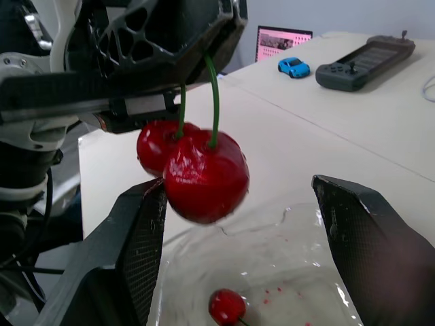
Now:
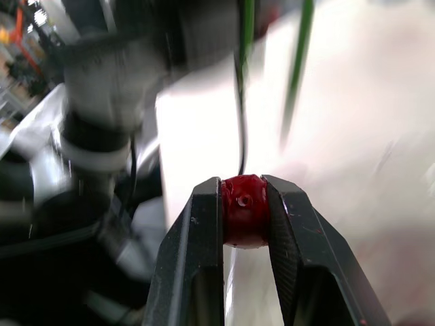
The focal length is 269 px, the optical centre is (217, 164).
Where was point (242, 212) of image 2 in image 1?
moved
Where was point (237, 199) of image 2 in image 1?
moved
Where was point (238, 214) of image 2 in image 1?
moved
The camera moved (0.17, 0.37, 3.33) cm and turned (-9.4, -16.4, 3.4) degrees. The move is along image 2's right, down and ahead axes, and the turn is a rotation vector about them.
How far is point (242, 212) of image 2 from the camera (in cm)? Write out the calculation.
Match in image 1: it moved, so can't triangulate
Estimated depth ≈ 8.3 cm
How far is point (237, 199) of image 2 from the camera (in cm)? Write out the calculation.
Match in image 1: it moved, so can't triangulate
Estimated depth ≈ 8.5 cm
